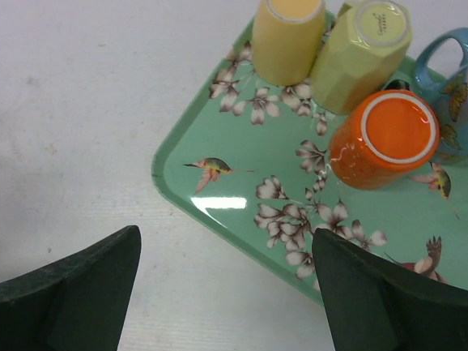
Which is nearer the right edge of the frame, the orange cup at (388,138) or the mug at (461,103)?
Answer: the mug
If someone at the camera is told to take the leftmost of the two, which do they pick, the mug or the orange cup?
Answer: the orange cup
